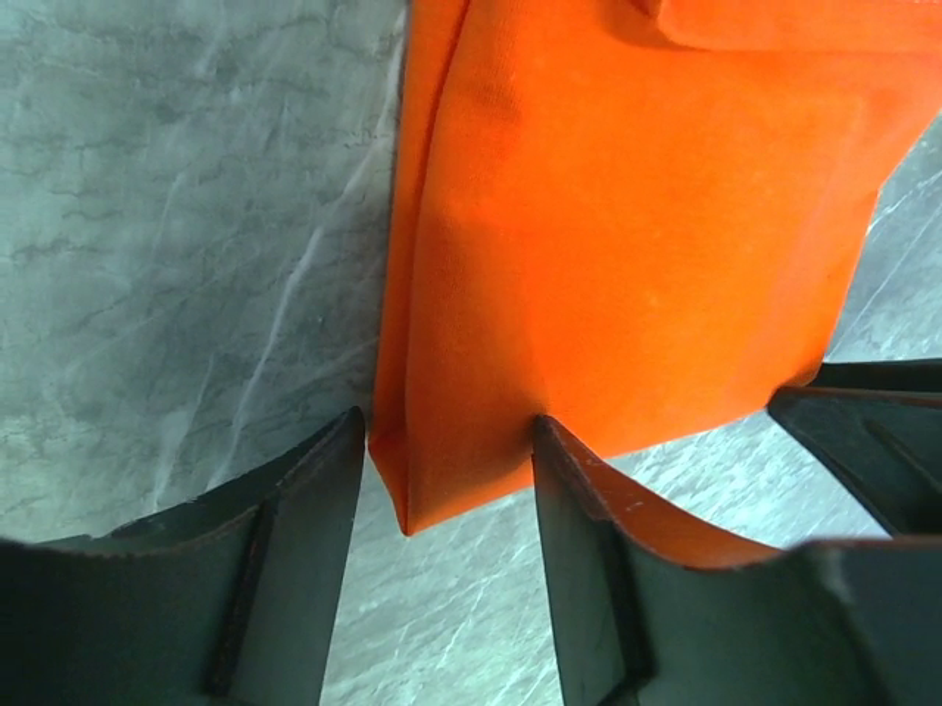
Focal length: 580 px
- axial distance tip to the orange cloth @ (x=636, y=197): 0.04 m
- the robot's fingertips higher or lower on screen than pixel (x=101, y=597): higher
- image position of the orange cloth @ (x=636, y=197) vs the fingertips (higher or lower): higher
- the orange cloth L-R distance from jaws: right: 0.05 m
